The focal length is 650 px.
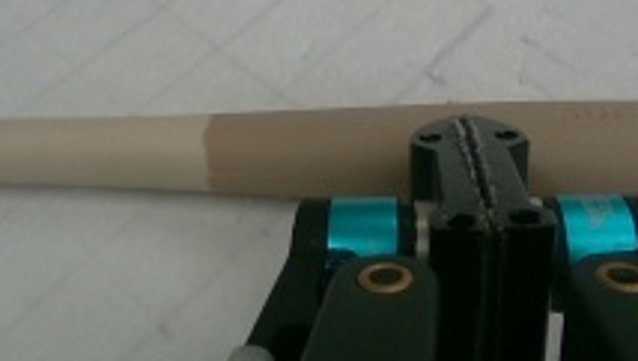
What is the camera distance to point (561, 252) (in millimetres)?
73

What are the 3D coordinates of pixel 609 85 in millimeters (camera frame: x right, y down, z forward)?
(61, -20, 129)

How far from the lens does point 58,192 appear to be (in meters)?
0.131

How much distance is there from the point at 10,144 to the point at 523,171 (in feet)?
0.279

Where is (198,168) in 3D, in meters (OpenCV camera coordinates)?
(-0.019, -0.002, 0.108)

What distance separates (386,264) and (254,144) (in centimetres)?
4.1

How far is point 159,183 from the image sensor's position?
0.121 m

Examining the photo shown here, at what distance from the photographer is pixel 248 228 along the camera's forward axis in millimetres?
122

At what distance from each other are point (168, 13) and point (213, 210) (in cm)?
5.4

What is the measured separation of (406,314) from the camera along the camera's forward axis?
0.061 meters

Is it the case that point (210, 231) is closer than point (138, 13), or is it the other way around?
point (210, 231)

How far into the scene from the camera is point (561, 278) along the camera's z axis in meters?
0.073

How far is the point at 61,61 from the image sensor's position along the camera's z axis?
0.487ft

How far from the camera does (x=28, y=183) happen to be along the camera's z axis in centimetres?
13.1

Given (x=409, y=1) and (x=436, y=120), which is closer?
(x=436, y=120)

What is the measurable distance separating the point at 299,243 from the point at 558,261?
3.0 cm

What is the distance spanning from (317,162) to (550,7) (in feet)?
0.249

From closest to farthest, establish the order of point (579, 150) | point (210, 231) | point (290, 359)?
point (290, 359) < point (579, 150) < point (210, 231)

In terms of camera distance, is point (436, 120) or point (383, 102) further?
point (383, 102)

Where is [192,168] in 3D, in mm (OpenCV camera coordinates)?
(-20, -2, 109)

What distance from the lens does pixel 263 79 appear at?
140mm

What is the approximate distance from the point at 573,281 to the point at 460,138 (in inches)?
1.19

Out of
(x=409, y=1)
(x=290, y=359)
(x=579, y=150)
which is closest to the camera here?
(x=290, y=359)
